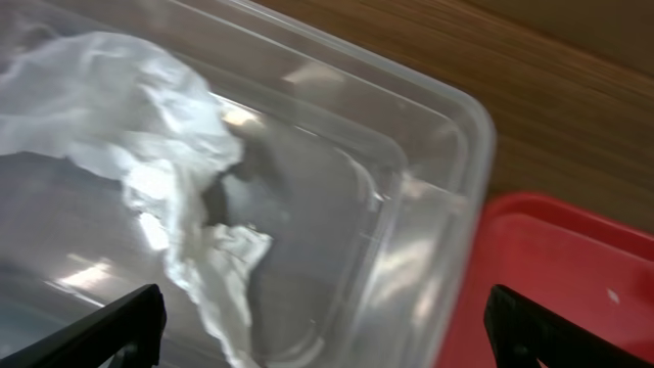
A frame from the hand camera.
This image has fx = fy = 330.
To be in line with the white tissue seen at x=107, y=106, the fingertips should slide 12.6 centimeters to the left.
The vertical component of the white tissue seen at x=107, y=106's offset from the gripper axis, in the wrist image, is 2.9 centimeters up.
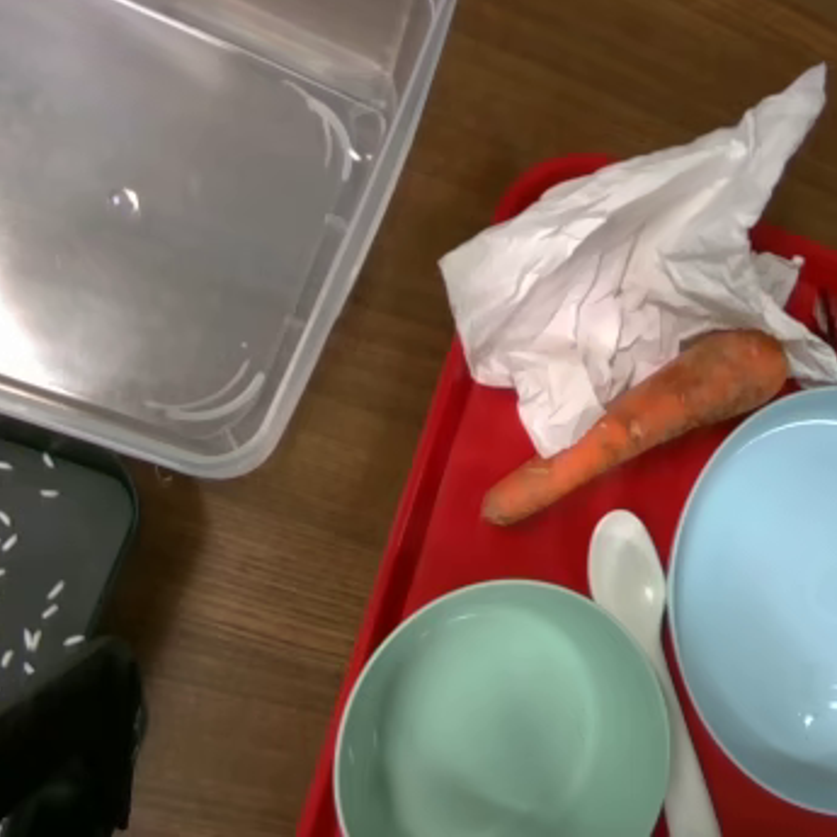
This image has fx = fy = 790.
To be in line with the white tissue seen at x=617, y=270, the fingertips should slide 3.7 centimeters to the right.
